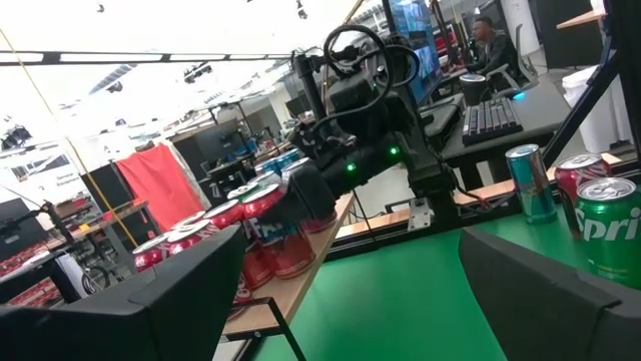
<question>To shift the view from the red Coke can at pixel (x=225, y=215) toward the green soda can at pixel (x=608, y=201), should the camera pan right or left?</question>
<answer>right</answer>
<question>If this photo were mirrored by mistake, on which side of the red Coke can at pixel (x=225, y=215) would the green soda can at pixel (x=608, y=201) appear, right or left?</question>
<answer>left</answer>
